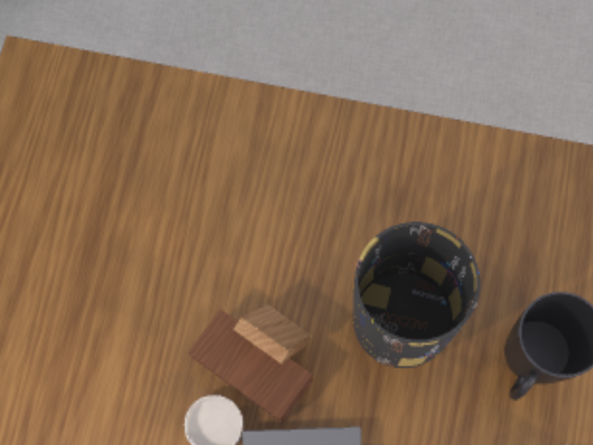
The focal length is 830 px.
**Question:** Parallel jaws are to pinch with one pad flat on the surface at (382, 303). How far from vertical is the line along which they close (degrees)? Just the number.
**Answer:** 0

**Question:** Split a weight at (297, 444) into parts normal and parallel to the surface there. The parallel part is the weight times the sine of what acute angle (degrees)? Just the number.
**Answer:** 0

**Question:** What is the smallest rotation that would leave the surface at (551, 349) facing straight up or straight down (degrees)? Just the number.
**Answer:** 0

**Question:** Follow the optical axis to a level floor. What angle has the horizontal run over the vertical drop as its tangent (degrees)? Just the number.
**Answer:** 19

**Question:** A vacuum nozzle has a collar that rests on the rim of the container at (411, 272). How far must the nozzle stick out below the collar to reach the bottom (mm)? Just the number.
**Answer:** 164

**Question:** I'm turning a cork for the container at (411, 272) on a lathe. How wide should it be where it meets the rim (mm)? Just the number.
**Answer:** 108

